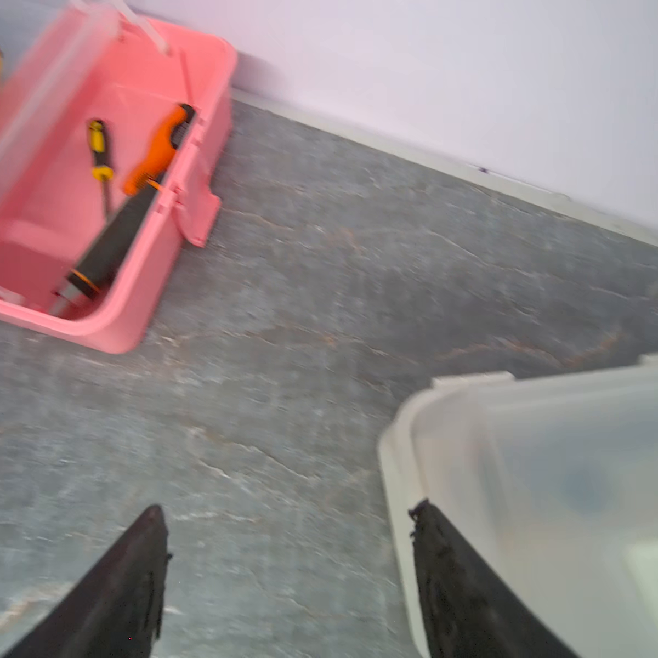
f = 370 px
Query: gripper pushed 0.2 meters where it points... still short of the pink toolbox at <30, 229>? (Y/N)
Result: Y
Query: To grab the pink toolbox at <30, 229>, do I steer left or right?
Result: left
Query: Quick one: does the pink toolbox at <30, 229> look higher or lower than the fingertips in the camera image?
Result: higher
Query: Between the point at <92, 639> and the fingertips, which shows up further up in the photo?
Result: the fingertips
